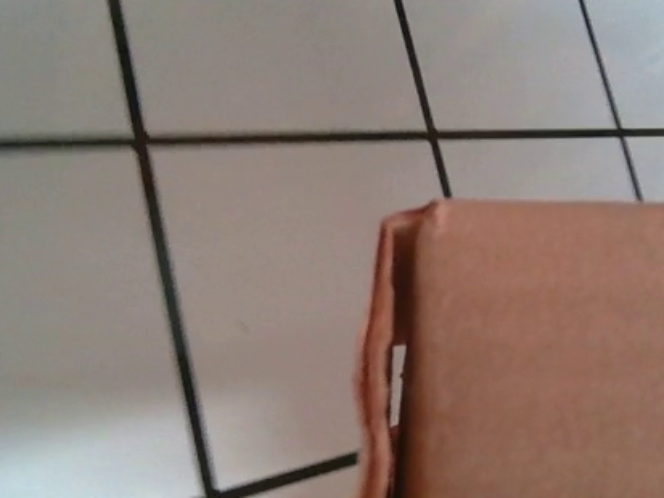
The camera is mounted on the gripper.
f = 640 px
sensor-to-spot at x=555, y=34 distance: 271 mm
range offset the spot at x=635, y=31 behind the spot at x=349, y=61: 74 mm
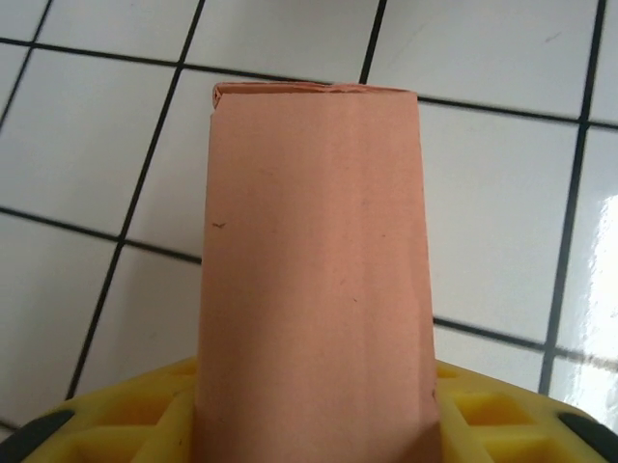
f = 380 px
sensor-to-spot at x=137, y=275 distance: 187 mm
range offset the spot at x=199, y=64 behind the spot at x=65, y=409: 140 mm
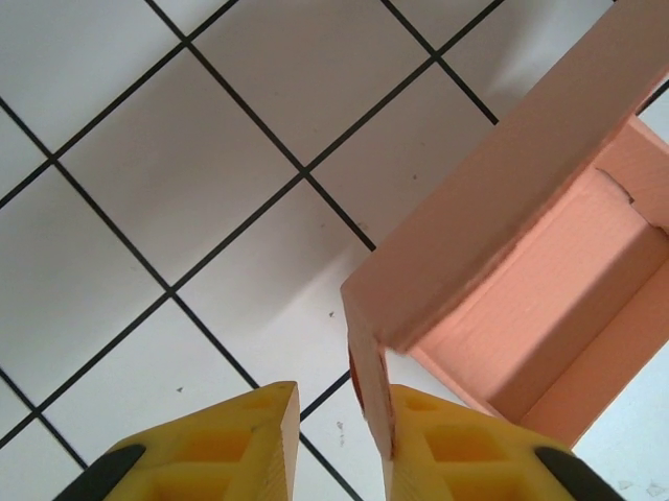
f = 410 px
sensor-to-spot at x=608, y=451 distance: 230 mm
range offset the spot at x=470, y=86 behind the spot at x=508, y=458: 171 mm
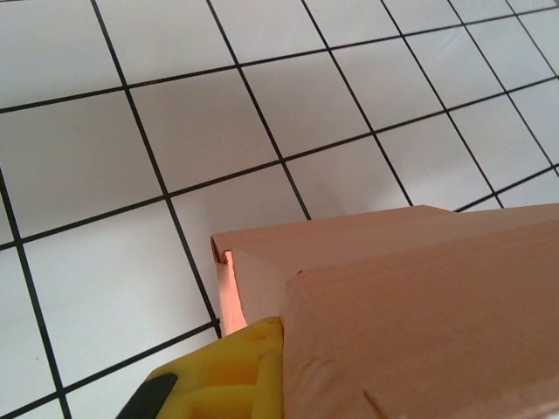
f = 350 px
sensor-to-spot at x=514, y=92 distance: 405 mm
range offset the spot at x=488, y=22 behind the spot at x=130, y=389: 216 mm
